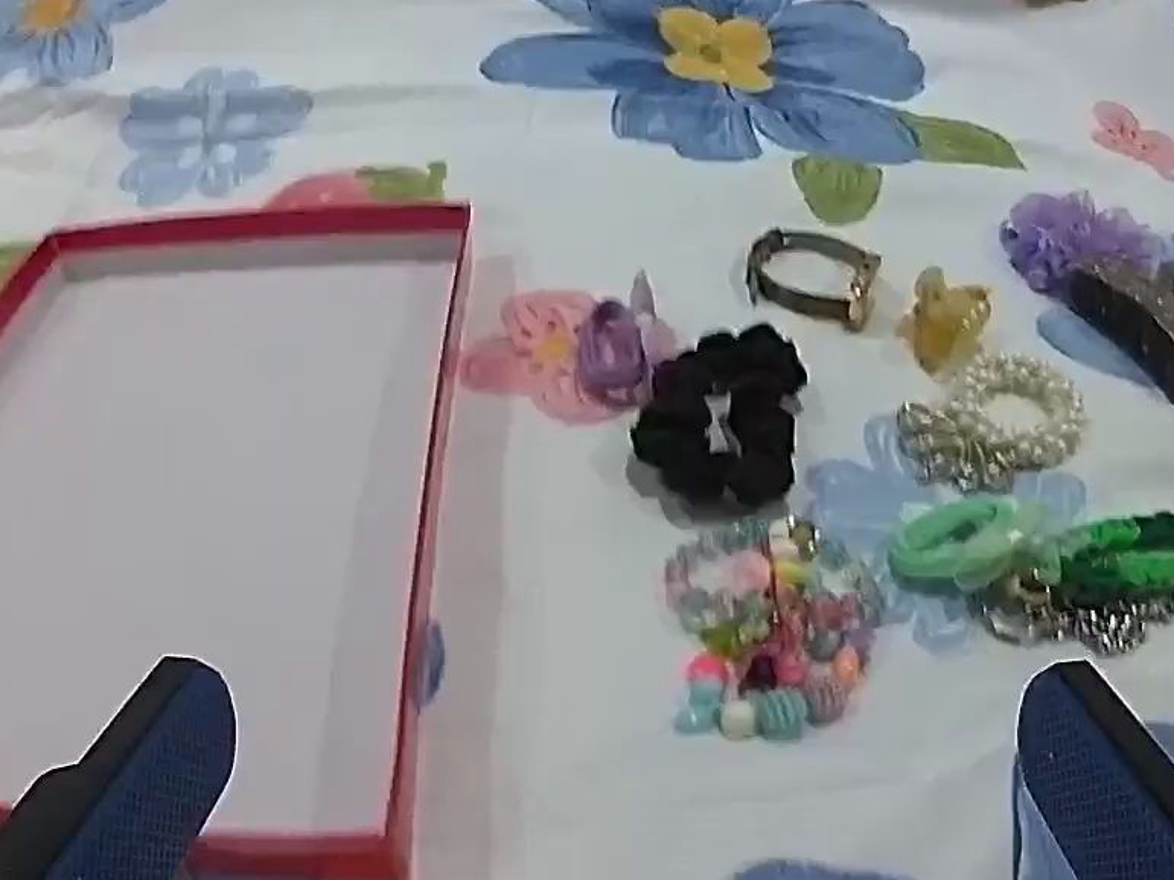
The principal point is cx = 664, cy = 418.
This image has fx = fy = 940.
Where is the black scrunchie located with respect to the camera? Answer as x, y, z in inches, with axes x right, y down, z forward. 1.9, -0.4, 13.2
